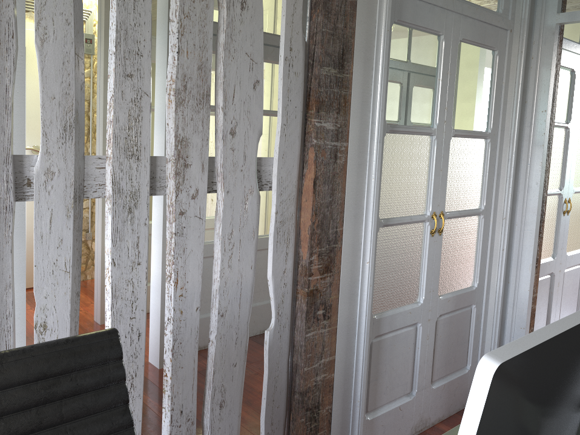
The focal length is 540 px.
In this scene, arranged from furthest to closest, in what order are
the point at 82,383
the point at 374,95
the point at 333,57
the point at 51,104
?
the point at 374,95 > the point at 333,57 > the point at 51,104 > the point at 82,383

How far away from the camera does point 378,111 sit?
211 centimetres

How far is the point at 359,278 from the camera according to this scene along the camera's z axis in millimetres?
2208

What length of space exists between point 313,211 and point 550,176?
2.16 meters

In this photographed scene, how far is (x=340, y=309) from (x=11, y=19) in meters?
1.50

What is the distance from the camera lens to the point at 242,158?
1782mm

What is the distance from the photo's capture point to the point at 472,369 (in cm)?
305

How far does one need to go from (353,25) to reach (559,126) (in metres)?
2.06

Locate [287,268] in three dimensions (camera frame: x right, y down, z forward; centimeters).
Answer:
(-1, 19, 199)

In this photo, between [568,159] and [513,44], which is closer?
[513,44]

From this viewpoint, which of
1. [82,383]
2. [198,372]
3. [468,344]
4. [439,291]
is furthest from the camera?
[198,372]

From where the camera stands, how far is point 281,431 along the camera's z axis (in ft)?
6.90

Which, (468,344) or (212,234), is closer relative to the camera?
(468,344)

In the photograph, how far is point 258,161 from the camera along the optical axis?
1.85 m

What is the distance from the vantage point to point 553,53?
281 cm

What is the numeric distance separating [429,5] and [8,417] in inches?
85.2

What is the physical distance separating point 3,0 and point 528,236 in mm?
2732

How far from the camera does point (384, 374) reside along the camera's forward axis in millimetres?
2516

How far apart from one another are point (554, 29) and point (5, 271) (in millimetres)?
2802

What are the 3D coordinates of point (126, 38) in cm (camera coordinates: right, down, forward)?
(-45, -49, 146)

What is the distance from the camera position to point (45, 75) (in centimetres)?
134

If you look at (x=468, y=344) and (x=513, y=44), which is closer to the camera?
(x=513, y=44)

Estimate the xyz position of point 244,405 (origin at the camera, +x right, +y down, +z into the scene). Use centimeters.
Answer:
(-24, 102, 297)
